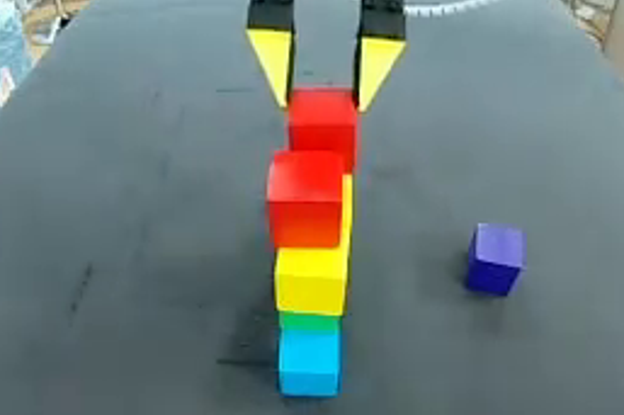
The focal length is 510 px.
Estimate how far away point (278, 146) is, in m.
0.399
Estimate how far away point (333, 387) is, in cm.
26.2
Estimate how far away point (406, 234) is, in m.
0.336
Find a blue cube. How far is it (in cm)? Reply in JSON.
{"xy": [309, 353], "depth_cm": 25.4}
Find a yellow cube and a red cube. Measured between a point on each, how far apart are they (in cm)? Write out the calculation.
Yellow cube: at (309, 275), depth ≈ 21.3 cm
Red cube: at (302, 178), depth ≈ 20.3 cm
Offset across the image ≈ 3.9 cm
Depth offset = 21.3 - 20.3 = 1.0 cm
Total distance = √(offset across the image² + depth offset²) = √(3.9² + 1.0²) = 4.0 cm
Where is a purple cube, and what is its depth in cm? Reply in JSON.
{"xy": [496, 256], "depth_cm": 28.1}
